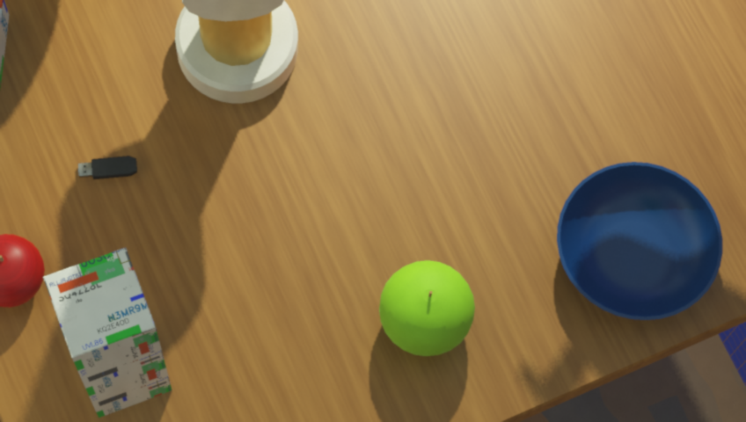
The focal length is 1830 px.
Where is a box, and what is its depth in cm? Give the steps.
Position in the image: (109, 331)
Edge pixels: (69, 348), (151, 317)
Apparent span = √((151 − 69)² + (348 − 317)²) = 88 px
Actual span ≈ 6.5 cm
Distance from the camera = focal length × actual span ÷ apparent span = 1830 × 6.5 ÷ 88 = 135.2 cm
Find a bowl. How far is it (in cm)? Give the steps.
Position in the image: (639, 241)
Edge pixels: (581, 182), (697, 299)
Apparent span = √((697 − 581)² + (299 − 182)²) = 165 px
Actual span ≈ 14.2 cm
Distance from the camera = focal length × actual span ÷ apparent span = 1830 × 14.2 ÷ 165 = 157.5 cm
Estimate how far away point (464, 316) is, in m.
1.523
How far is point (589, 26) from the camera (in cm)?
168.4
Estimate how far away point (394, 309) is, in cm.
152.1
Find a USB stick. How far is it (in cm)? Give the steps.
Position in the image: (108, 167)
Edge pixels: (78, 170), (137, 165)
Apparent span = √((137 − 78)² + (170 − 165)²) = 59 px
Actual span ≈ 5.2 cm
Distance from the camera = focal length × actual span ÷ apparent span = 1830 × 5.2 ÷ 59 = 161.3 cm
